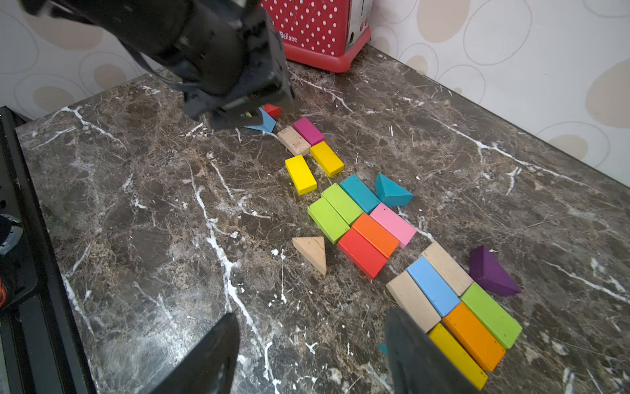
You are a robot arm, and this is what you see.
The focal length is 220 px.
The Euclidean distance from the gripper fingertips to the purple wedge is two hundred sixty-nine millimetres.
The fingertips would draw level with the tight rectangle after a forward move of one hundred sixty-two millimetres.
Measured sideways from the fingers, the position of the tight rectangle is sixty millimetres right.
